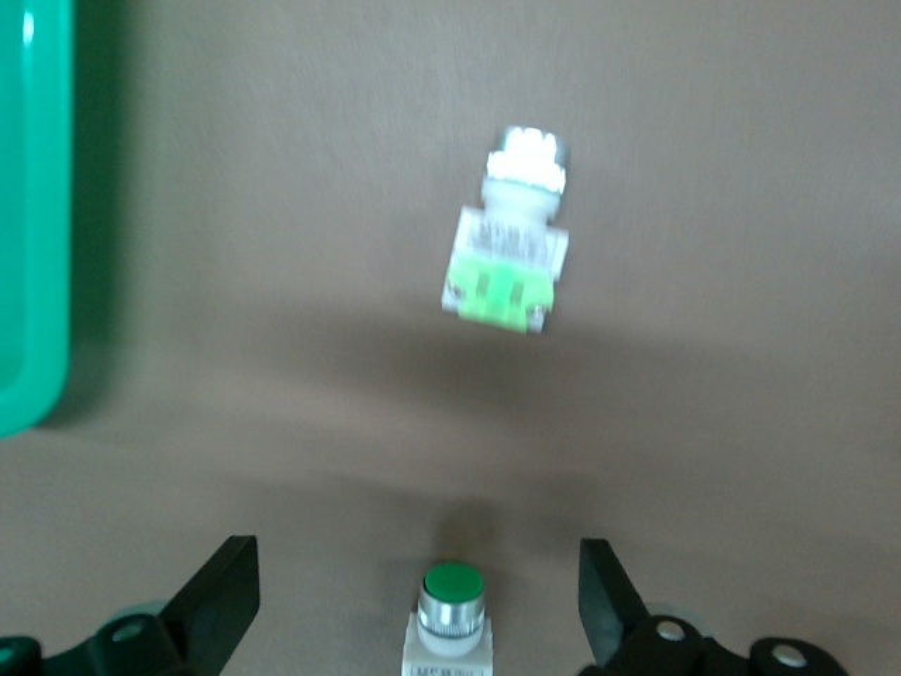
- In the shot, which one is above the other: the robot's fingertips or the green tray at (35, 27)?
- the green tray at (35, 27)
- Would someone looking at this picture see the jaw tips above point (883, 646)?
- yes
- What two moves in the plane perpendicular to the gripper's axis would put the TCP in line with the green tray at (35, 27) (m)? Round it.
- left: 0.11 m; up: 0.16 m
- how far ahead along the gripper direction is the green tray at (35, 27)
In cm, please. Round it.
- 1 cm
